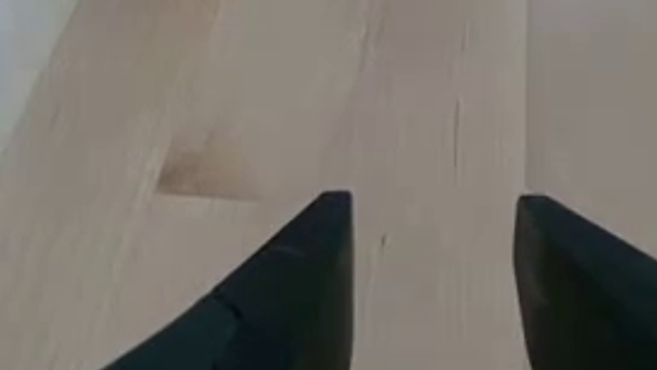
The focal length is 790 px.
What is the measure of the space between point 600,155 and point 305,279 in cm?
14.0

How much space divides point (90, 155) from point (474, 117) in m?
0.11

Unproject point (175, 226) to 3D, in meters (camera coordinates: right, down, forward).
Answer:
(-0.039, 0.010, 0.203)

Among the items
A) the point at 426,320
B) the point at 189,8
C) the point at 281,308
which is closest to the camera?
the point at 281,308

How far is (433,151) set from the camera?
0.681 feet

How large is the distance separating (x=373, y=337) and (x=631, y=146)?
0.08 m

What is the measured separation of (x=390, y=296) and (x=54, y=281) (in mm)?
82

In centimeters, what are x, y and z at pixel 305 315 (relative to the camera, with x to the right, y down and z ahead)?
(-0.2, 1.2, 7.6)

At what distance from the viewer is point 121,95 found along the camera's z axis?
0.23m

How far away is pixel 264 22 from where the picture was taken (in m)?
0.24

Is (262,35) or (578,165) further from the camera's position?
(262,35)

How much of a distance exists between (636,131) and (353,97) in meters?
0.08

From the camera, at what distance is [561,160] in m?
0.20

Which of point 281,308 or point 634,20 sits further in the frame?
point 634,20

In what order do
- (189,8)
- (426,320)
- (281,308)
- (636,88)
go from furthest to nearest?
(189,8), (636,88), (426,320), (281,308)

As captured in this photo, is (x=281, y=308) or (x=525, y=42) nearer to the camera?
(x=281, y=308)

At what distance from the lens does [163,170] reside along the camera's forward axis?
0.698ft

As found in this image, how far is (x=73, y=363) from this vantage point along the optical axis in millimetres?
185

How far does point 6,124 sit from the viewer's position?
0.745ft

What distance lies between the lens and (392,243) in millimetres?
193

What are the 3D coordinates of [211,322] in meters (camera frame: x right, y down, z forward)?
(-0.011, 0.012, 0.073)

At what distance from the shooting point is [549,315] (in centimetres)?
9.3

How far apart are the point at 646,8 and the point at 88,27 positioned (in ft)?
0.56
